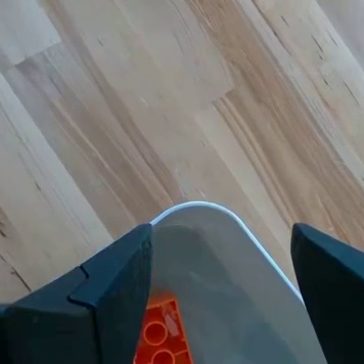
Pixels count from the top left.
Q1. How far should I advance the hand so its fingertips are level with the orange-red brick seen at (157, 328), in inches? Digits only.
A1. 2.2

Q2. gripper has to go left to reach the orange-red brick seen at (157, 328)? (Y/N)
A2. Y

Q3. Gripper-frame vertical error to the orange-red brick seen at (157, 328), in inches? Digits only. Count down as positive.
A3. 3.6

